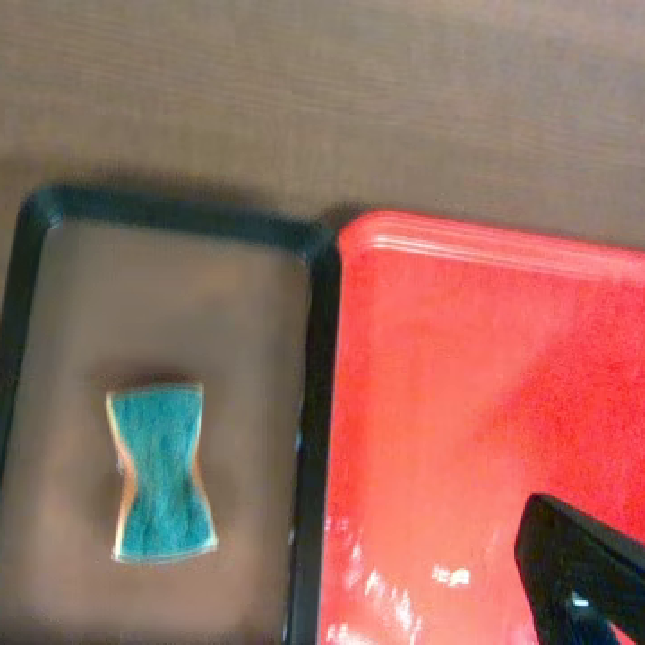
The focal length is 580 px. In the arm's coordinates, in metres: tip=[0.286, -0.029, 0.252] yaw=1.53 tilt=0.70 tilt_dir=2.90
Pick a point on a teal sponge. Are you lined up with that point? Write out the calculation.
Teal sponge: at (160, 475)
Spot straight below the gripper: (162, 477)
Error right in the picture ≈ -0.002 m
Error up in the picture ≈ 0.001 m
Picture right, in the arm's axes = (cos(yaw), sin(yaw)) = (cos(1.53), sin(1.53)) = (0.041, 0.999)
Picture up, in the arm's axes = (-sin(yaw), cos(yaw)) = (-0.999, 0.041)
Move = error right × picture right + error up × picture up = -0.002 × (0.041, 0.999) + 0.001 × (-0.999, 0.041) = (-0.001, -0.002) m
New position = tip + move = (0.286, -0.029) + (-0.001, -0.002) = (0.285, -0.031) m
Length of the move = √((-0.001)² + (-0.002)²) = 0.002 m
Lined up (within 0.02 m)? 0.002 < 0.02, so yes
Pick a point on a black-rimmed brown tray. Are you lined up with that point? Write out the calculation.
Black-rimmed brown tray: at (20, 359)
Spot straight below the gripper: (162, 477)
Error right in the picture ≈ -0.085 m
Error up in the picture ≈ 0.067 m
Picture right, in the arm's axes = (cos(yaw), sin(yaw)) = (cos(1.53), sin(1.53)) = (0.041, 0.999)
Picture up, in the arm's axes = (-sin(yaw), cos(yaw)) = (-0.999, 0.041)
Move = error right × picture right + error up × picture up = -0.085 × (0.041, 0.999) + 0.067 × (-0.999, 0.041) = (-0.070, -0.082) m
New position = tip + move = (0.286, -0.029) + (-0.070, -0.082) = (0.216, -0.111) m
Length of the move = √((-0.070)² + (-0.082)²) = 0.108 m
Lined up (within 0.02 m)? 0.108 ≥ 0.02, so no
